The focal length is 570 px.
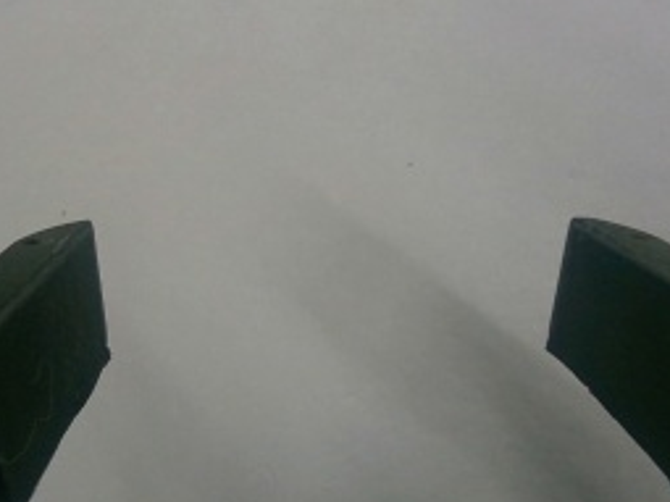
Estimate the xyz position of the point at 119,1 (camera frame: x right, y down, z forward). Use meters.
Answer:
(-0.084, -0.098, 0.218)

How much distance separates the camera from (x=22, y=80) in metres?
0.214

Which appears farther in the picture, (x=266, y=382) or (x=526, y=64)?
(x=526, y=64)

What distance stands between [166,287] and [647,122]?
5.26 inches

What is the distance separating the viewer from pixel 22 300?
7.0cm

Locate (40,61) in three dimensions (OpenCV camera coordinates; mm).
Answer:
(-115, -74, 216)

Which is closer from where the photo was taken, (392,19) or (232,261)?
(232,261)

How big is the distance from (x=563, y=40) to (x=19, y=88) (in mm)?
191

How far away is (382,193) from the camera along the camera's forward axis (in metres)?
0.158

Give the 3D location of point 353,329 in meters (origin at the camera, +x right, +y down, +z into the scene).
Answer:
(0.004, 0.020, 0.144)

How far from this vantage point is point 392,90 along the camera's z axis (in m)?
0.171

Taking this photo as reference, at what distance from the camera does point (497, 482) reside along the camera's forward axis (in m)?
0.124

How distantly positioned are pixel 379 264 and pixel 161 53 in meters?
0.116

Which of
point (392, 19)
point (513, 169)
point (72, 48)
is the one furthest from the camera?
point (72, 48)

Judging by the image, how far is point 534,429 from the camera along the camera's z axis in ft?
0.414

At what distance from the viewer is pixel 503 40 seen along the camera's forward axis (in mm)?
169

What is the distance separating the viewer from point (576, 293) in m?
0.096

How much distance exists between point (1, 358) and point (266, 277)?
93 mm

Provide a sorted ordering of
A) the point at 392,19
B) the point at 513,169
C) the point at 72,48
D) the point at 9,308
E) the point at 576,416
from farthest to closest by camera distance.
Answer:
1. the point at 72,48
2. the point at 392,19
3. the point at 513,169
4. the point at 576,416
5. the point at 9,308

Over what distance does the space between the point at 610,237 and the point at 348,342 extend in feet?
0.231

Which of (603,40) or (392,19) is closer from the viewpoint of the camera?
(603,40)

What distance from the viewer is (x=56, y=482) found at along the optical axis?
0.144 m

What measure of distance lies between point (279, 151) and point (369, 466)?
0.093m
